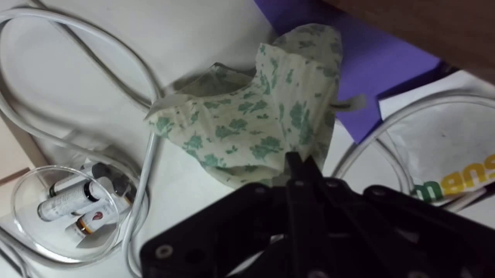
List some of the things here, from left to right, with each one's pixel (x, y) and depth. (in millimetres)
cardboard box: [19, 154], 356 mm
clear plastic cup: [50, 239], 320 mm
small glass vial: [77, 198], 300 mm
small glass vial: [87, 224], 333 mm
small glass vial: [96, 170], 320 mm
white cable: [140, 201], 344 mm
purple paper: [376, 63], 302 mm
white cable: [405, 183], 336 mm
white cable: [454, 96], 293 mm
white cable: [458, 205], 332 mm

